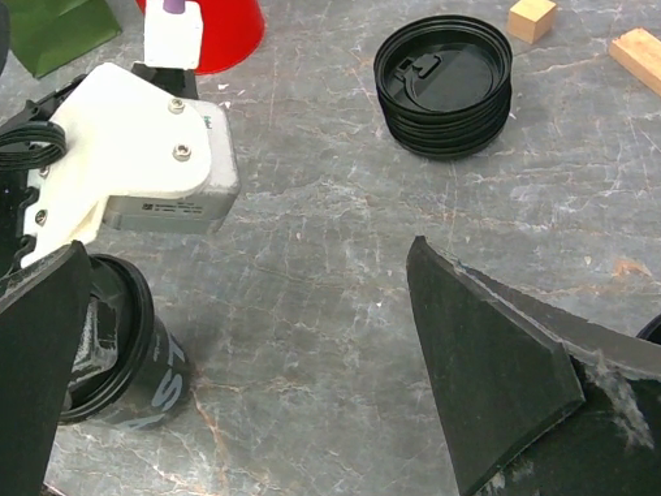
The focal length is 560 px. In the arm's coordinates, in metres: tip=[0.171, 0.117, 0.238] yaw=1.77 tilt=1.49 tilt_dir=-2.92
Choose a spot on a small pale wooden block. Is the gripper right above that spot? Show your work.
Small pale wooden block: at (644, 56)
Spot straight below the gripper: (361, 432)
Gap right in the image ~ 0.234 m
Gap up in the image ~ 0.239 m
Image right, in the arm's axes = (cos(yaw), sin(yaw)) = (cos(1.77), sin(1.77)) = (-0.198, 0.980)
Image up, in the arm's axes = (-sin(yaw), cos(yaw)) = (-0.980, -0.198)
Move = gap right * image right + gap up * image up = 0.234 * (-0.198, 0.980) + 0.239 * (-0.980, -0.198) = (-0.281, 0.182) m
Target = tip + move = (0.171, 0.117) + (-0.281, 0.182) = (-0.110, 0.299) m
Length of the move = sqrt((-0.281)**2 + 0.182**2) = 0.335 m
Lined up (within 0.02 m)? 0.335 >= 0.02, so no
